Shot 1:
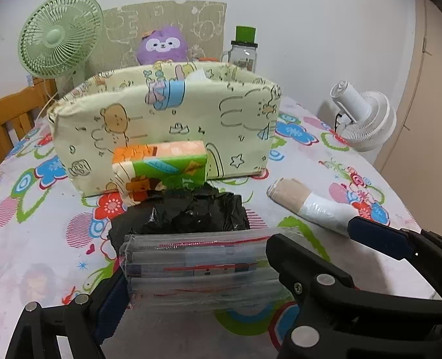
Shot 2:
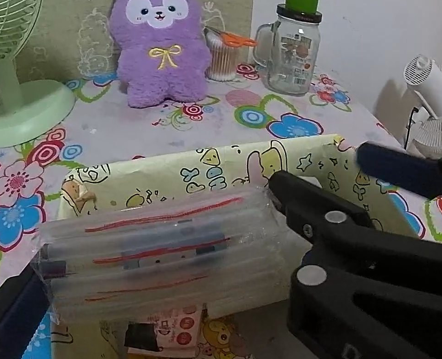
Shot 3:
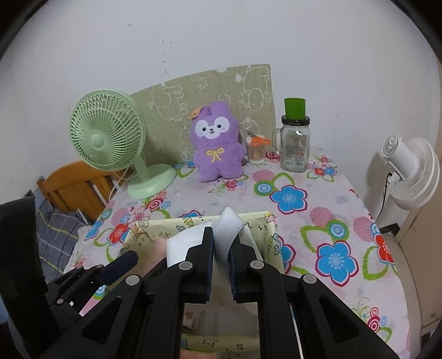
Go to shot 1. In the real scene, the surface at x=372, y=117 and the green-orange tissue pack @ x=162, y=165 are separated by 764mm, point to point.
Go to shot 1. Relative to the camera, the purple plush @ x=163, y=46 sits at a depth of 424mm.
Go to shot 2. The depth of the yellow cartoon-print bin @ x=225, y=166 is 179mm.
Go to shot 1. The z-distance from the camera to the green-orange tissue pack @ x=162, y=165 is 138mm.
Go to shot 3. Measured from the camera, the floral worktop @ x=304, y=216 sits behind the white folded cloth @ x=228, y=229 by 185mm.
